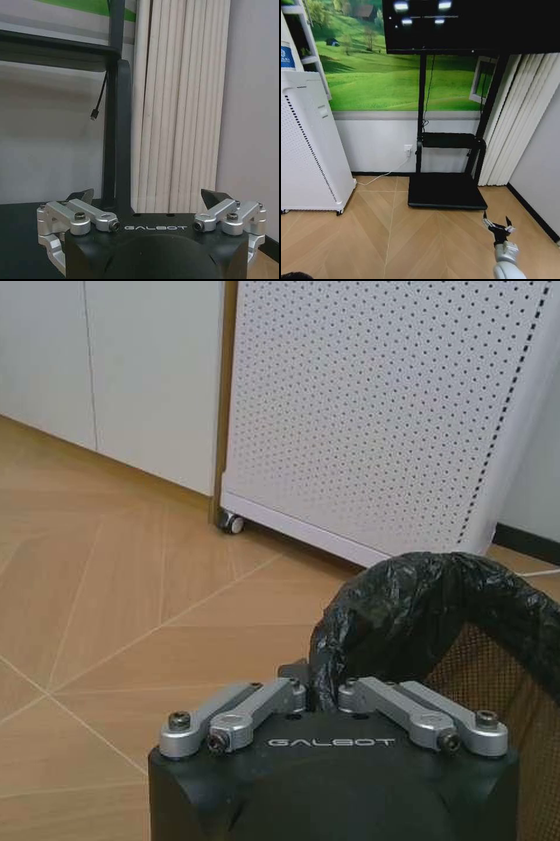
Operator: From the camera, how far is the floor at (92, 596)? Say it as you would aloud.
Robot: eighty centimetres
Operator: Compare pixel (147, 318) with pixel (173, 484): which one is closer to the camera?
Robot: pixel (147, 318)
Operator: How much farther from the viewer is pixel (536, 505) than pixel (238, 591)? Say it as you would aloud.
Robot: twenty-six centimetres
